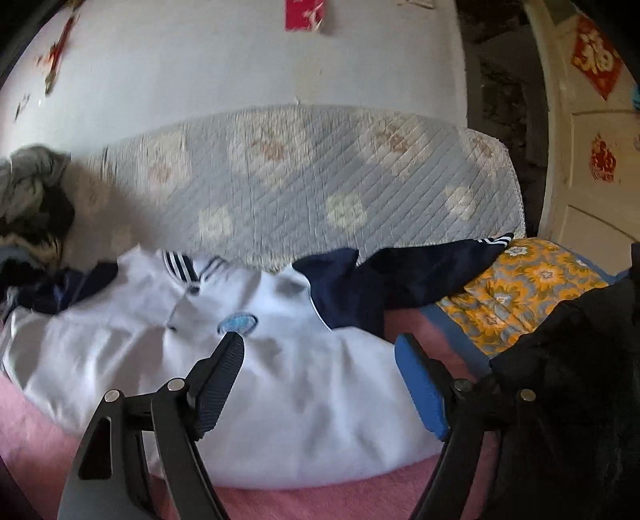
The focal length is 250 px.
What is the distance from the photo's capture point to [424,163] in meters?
0.526

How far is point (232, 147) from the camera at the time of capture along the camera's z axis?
49.3 centimetres

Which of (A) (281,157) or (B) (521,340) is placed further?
(A) (281,157)

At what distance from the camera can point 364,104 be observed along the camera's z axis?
21.91 inches

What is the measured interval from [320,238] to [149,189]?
46.6 centimetres

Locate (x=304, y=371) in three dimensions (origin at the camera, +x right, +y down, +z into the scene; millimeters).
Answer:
(-13, 86, 193)

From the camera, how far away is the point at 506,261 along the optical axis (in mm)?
372

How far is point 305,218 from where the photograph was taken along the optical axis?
1.713 feet

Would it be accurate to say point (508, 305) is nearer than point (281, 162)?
Yes

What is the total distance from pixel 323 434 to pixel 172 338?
197mm

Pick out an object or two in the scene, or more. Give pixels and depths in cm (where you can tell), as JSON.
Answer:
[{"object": "round badge", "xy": [238, 322], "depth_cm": 32.9}, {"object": "pink sheet", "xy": [360, 504]}]

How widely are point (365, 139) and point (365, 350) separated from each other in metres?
0.493

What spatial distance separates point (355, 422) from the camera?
0.477 feet

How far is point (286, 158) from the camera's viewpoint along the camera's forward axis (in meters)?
0.508

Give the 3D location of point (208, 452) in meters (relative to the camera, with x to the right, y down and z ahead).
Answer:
(-0.079, 0.129, 0.123)

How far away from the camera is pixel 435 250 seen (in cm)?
48.8

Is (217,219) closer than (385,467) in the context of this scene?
No

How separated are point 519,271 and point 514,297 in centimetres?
6.9
